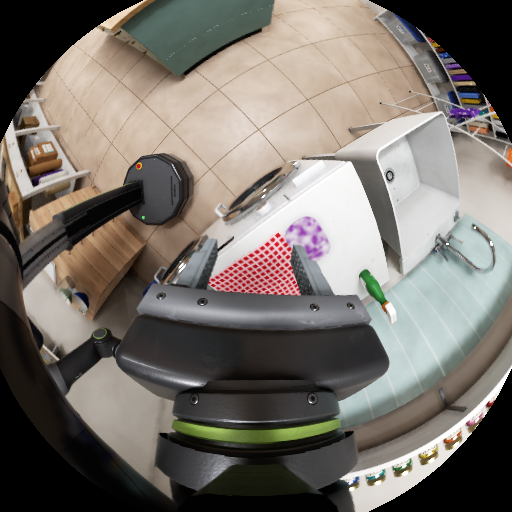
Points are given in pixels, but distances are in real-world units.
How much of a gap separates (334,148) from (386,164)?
55.8cm

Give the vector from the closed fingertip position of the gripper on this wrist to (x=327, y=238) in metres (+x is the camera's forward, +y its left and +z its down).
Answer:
(0.314, -0.218, -0.048)

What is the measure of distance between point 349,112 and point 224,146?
1043mm

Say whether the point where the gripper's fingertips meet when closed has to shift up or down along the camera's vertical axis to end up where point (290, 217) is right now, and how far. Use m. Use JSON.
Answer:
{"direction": "up", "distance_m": 0.101}

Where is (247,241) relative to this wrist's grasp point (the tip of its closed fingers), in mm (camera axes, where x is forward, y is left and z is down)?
(322, 24, -36)

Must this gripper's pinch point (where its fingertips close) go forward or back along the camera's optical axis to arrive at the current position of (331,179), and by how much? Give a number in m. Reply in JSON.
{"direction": "forward", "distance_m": 0.228}

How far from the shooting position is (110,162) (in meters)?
0.945

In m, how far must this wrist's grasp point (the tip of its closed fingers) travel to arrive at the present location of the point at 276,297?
0.092

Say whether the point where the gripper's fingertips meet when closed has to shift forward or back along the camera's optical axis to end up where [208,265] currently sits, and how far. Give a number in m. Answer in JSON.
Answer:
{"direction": "back", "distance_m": 0.037}

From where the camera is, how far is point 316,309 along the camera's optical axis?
7.0 centimetres

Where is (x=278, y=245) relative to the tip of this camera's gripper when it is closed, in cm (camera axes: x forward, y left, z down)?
(33.0, -6.8, -2.6)

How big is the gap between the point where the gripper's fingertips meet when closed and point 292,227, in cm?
31.9

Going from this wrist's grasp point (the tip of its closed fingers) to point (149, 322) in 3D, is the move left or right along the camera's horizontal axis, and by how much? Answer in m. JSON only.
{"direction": "left", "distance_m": 0.041}

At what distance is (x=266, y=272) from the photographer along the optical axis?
1.788 feet

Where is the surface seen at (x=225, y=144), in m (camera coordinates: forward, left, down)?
(1.011, 0.219, -0.799)

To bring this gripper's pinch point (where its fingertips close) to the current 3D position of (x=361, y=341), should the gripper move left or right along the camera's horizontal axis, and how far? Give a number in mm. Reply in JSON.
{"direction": "right", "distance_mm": 44}

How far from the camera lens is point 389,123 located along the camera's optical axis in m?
0.442

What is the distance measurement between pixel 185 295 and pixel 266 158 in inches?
49.03

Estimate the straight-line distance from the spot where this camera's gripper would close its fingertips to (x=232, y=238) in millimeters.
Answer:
385

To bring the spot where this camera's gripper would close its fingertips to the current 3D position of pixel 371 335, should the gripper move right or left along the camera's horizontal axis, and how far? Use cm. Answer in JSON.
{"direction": "right", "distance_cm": 5.1}
